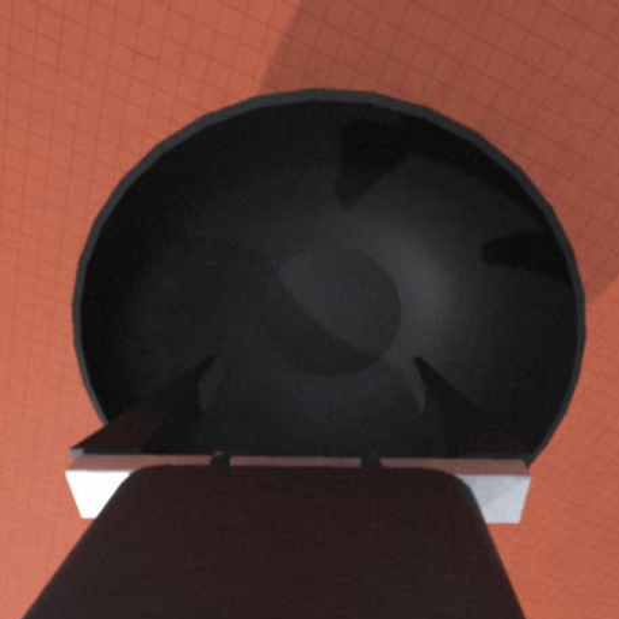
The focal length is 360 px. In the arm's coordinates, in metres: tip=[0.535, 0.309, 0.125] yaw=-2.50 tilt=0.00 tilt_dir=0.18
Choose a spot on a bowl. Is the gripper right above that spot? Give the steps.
Bowl: pixel (329, 279)
Where the gripper would land: (324, 308)
Gap right in the image ≈ 0.003 m
Gap up in the image ≈ 0.018 m
Image right, in the arm's axes = (cos(yaw), sin(yaw)) = (cos(-2.50), sin(-2.50)) = (-0.801, -0.598)
Image up, in the arm's axes = (-sin(yaw), cos(yaw)) = (0.598, -0.801)
Move = gap right × image right + gap up × image up = 0.003 × (-0.801, -0.598) + 0.018 × (0.598, -0.801) = (0.008, -0.016) m
Target = tip + move = (0.535, 0.309) + (0.008, -0.016) = (0.543, 0.293) m
Distance to move = √(0.008² + (-0.016)²) = 0.018 m
Lined up (within 0.02 m)? 0.018 < 0.02, so yes
